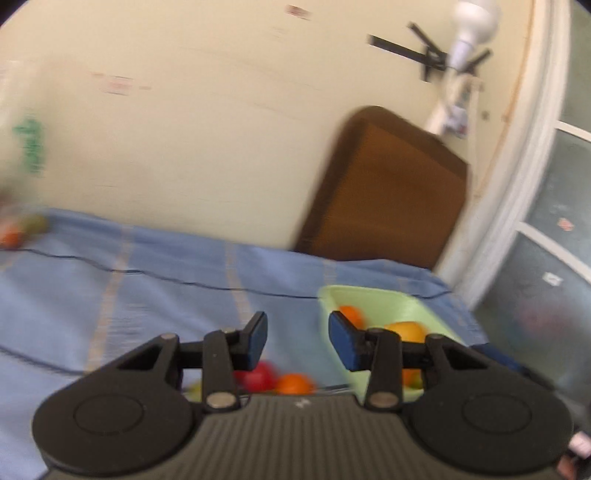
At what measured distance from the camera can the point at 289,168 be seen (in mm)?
394

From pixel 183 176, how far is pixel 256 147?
0.110 meters

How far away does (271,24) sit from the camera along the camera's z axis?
27.4 cm

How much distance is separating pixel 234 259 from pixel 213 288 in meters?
0.079

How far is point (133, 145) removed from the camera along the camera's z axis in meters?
0.299

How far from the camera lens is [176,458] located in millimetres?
38

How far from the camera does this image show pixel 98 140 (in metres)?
0.273

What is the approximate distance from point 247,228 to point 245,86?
0.699 ft

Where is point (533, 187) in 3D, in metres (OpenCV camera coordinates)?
(0.520, -0.148, 0.443)

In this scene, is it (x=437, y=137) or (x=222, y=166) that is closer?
(x=222, y=166)

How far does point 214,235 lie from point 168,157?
5.52 inches

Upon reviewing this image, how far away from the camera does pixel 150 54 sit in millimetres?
243

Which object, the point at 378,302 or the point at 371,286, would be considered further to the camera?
the point at 371,286

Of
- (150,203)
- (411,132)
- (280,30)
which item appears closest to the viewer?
(280,30)

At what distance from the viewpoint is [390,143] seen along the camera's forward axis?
391mm

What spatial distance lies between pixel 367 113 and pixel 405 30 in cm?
18.9

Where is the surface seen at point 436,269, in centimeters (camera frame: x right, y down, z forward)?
(33.3, 3.9, 62.8)

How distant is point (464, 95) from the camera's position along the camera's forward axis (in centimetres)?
37.3

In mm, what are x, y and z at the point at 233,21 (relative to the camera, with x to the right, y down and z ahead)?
(-89, -304, 257)

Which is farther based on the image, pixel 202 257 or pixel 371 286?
pixel 371 286

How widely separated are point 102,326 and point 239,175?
269 millimetres

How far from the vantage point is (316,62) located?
321mm

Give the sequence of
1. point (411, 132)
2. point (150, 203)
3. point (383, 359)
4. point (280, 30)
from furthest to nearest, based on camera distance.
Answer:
point (411, 132)
point (150, 203)
point (280, 30)
point (383, 359)
